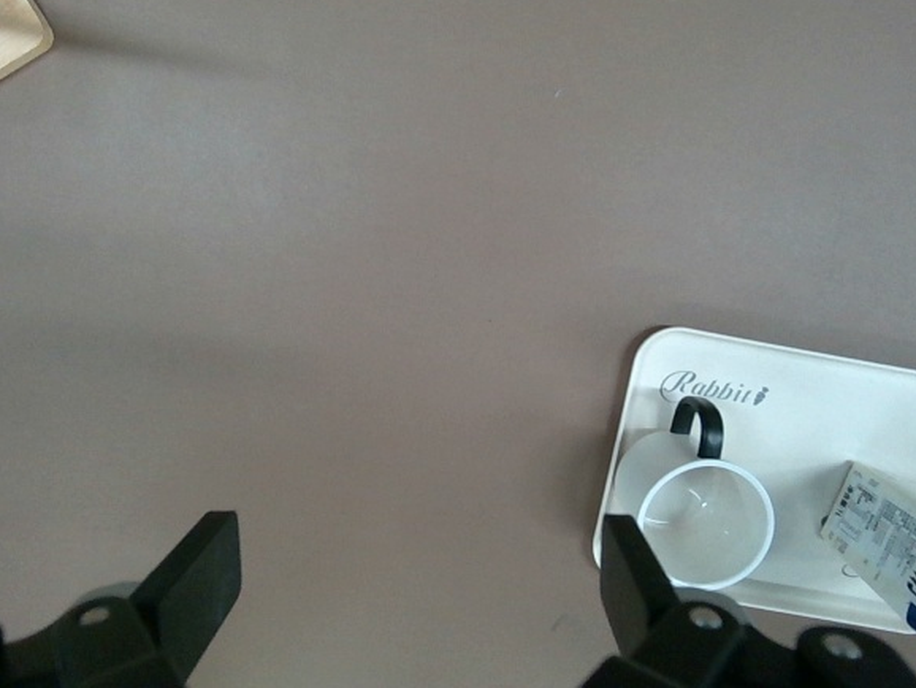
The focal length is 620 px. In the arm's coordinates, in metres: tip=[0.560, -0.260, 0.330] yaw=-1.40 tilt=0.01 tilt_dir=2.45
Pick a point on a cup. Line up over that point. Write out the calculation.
Cup: pixel (701, 509)
Going straight down, the gripper lands at: (449, 351)
Offset right in the picture ≈ 0.208 m
Offset up in the picture ≈ -0.135 m
Picture right, in the arm's axes = (cos(yaw), sin(yaw)) = (cos(-1.40), sin(-1.40)) = (0.170, -0.985)
Picture up, in the arm's axes = (-sin(yaw), cos(yaw)) = (0.985, 0.170)
Move = offset right * picture right + offset up * picture up = 0.208 * (0.170, -0.985) + (-0.135) * (0.985, 0.170) = (-0.098, -0.228) m
Goal = tip + move = (0.560, -0.260) + (-0.098, -0.228) = (0.462, -0.488) m
Length of the move = sqrt((-0.098)^2 + (-0.228)^2) = 0.248 m
Lined up before moving (within 0.02 m)? 0.248 >= 0.02, so no
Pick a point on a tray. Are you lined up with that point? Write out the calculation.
Tray: pixel (804, 414)
Going straight down, the gripper lands at: (449, 351)
Offset right in the picture ≈ 0.291 m
Offset up in the picture ≈ -0.055 m
Picture right, in the arm's axes = (cos(yaw), sin(yaw)) = (cos(-1.40), sin(-1.40)) = (0.170, -0.985)
Picture up, in the arm's axes = (-sin(yaw), cos(yaw)) = (0.985, 0.170)
Move = offset right * picture right + offset up * picture up = 0.291 * (0.170, -0.985) + (-0.055) * (0.985, 0.170) = (-0.005, -0.296) m
Goal = tip + move = (0.560, -0.260) + (-0.005, -0.296) = (0.555, -0.556) m
Length of the move = sqrt((-0.005)^2 + (-0.296)^2) = 0.296 m
Lined up (within 0.02 m)? 0.296 >= 0.02, so no
